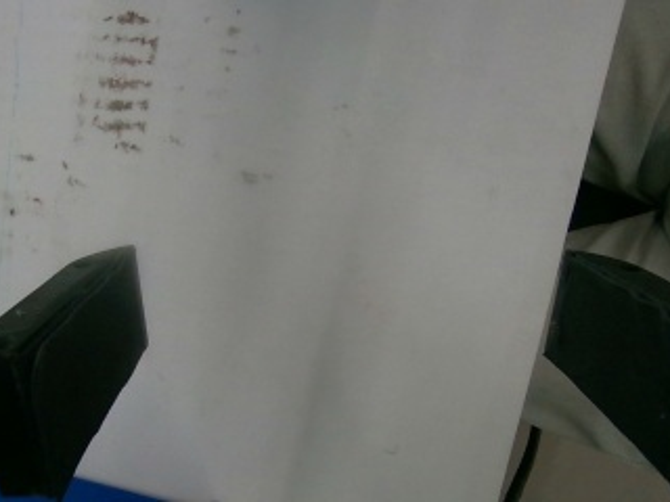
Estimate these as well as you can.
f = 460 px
**Where along the depth axis is the spot at column 250, row 134, counting from the camera?**
The depth of the spot at column 250, row 134 is 9.2 inches.

**What is the depth value of the spot at column 648, row 302?**
The distance between the lens and the spot at column 648, row 302 is 2.9 inches.

**Determine whether the spot at column 440, row 237 or the spot at column 601, row 231 is closer to the camera.**
Weighing the spot at column 440, row 237 against the spot at column 601, row 231 for camera distance, the nearer is the spot at column 440, row 237.

**At what distance from the camera does the spot at column 365, row 425 appear?**
Relative to the camera, the spot at column 365, row 425 sits at a depth of 9.7 inches.

**Estimate the distance from the camera to the spot at column 648, row 206.**
From the viewpoint of this photo, the spot at column 648, row 206 is 16.9 inches away.

